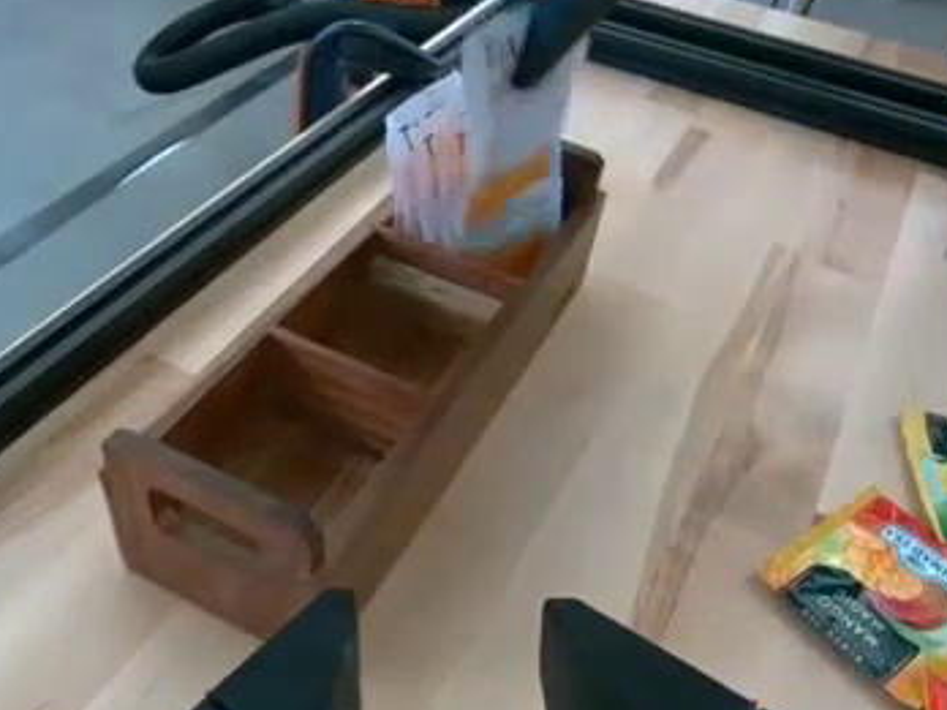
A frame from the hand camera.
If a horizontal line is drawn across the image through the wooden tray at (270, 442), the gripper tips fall below it.
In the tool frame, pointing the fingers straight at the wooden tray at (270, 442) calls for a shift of 5 centimetres to the left and 4 centimetres down.
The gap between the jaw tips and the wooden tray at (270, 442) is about 23 centimetres.
